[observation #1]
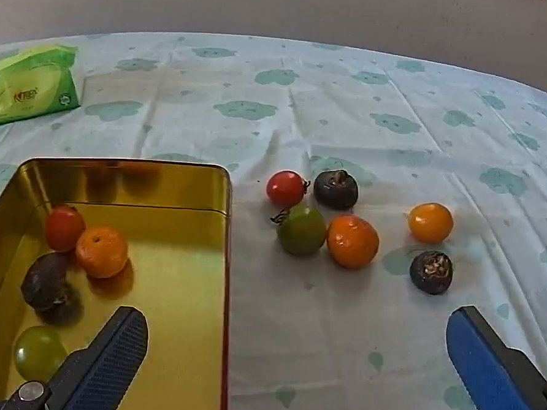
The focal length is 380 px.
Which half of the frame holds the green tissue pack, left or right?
left

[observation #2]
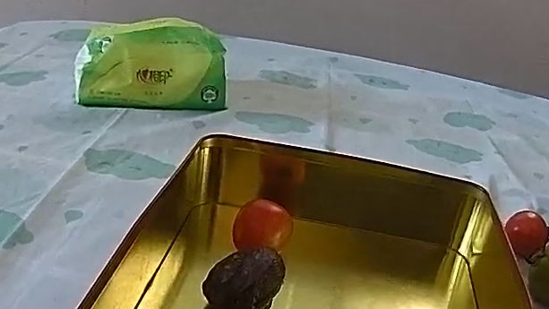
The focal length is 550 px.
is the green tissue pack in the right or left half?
left

